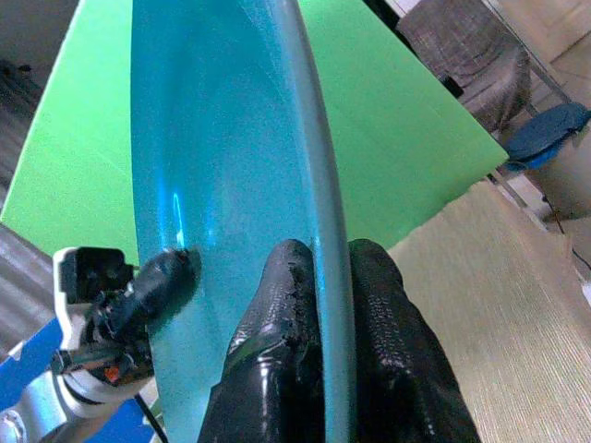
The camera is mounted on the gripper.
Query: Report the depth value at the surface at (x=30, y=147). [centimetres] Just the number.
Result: 55.4
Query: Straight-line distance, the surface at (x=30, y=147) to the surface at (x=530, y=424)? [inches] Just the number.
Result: 26.2
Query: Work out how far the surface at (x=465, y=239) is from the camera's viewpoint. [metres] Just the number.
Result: 0.385
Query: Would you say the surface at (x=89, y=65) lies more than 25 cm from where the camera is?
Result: Yes
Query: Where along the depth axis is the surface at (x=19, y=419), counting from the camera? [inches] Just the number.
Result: 10.6
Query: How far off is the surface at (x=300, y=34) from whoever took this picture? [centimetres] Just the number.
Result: 6.3
